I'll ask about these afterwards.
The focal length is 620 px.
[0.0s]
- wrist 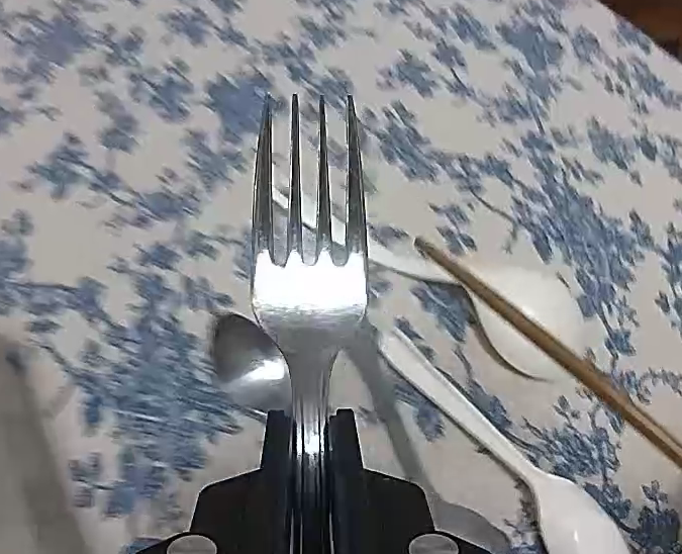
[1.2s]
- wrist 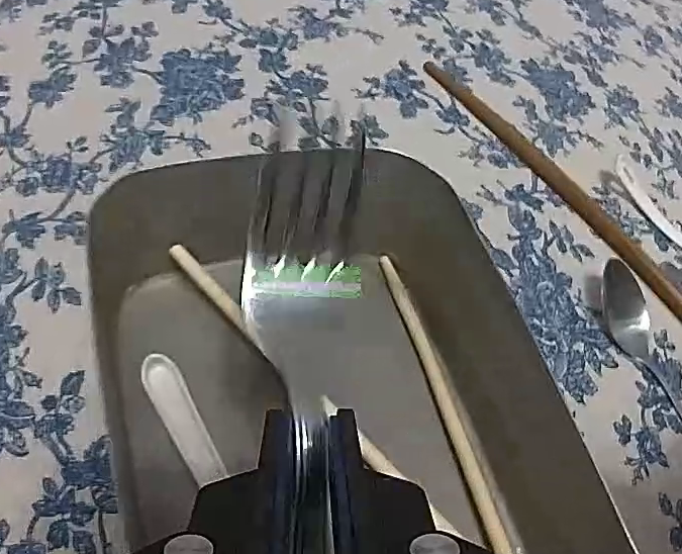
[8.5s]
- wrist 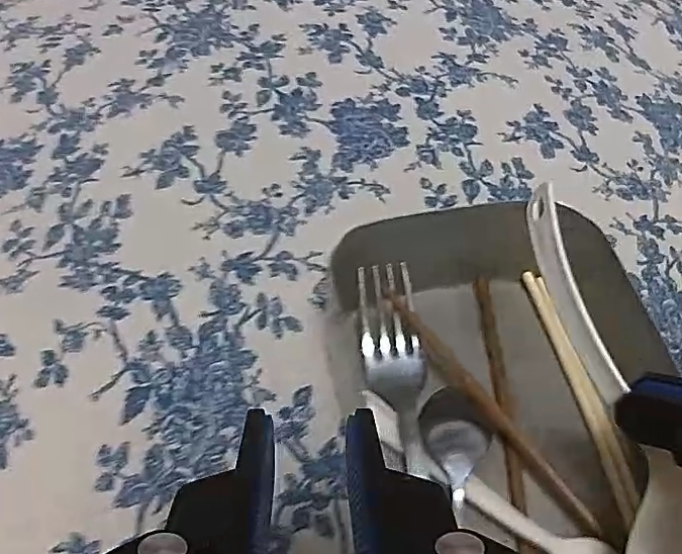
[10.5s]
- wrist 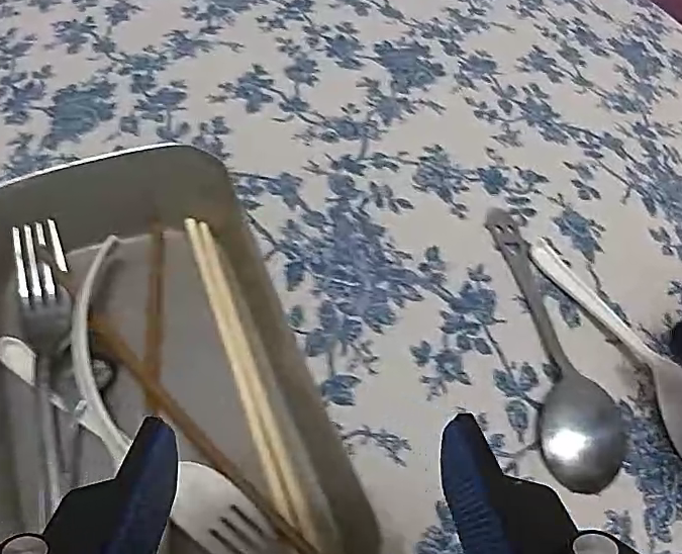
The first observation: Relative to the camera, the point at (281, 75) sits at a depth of thirty-nine centimetres.
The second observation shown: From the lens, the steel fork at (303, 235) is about twenty-two centimetres away.
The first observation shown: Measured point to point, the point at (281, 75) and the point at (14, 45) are twenty-two centimetres apart.
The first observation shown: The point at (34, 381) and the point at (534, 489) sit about twenty-one centimetres from each other.
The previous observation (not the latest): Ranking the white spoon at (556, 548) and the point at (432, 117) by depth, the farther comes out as the point at (432, 117).
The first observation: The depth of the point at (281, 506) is nine centimetres.
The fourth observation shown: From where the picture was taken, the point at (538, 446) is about twenty-five centimetres away.
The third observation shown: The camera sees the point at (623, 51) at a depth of forty-seven centimetres.
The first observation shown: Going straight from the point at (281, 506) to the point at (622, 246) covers twenty-eight centimetres.
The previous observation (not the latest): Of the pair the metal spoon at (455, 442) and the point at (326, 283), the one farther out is the point at (326, 283).
